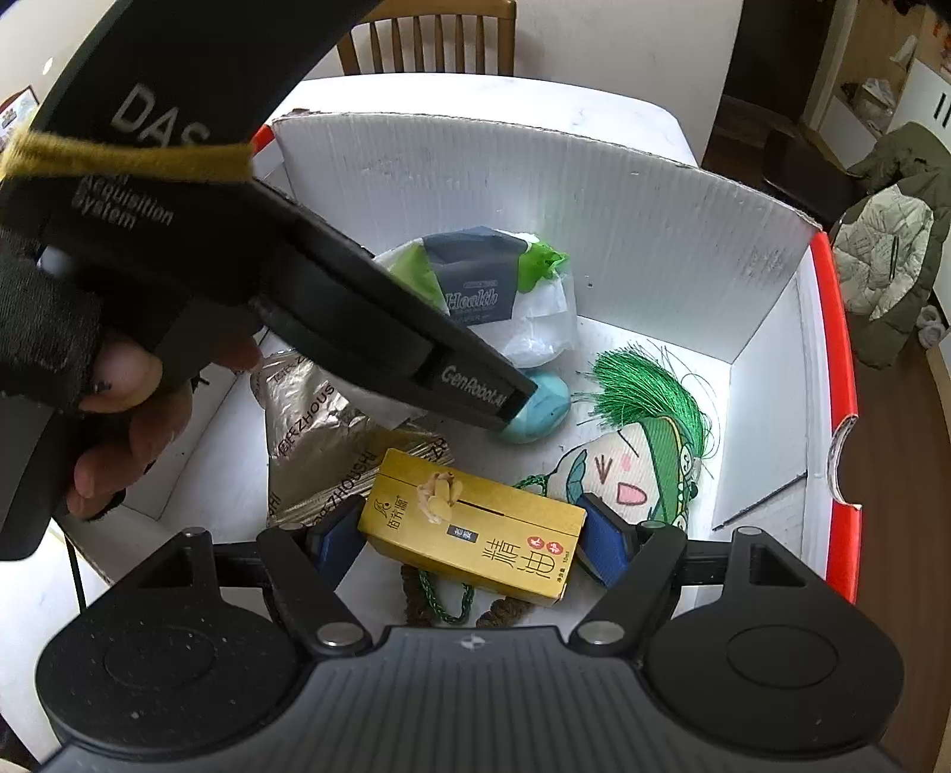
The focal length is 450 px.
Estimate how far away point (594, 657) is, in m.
0.05
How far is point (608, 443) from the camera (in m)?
0.16
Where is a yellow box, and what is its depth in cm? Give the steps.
Location: (490, 535)
Edges: (368, 496), (570, 560)
Size in pixels = √((570 - 368)² + (560 - 496)²) = 212 px
Actual size ≈ 6.0 cm
Distance from the camera = focal length × actual size / size in pixels = 450 × 6.0 / 212 = 12.7 cm
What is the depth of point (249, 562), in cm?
8.0
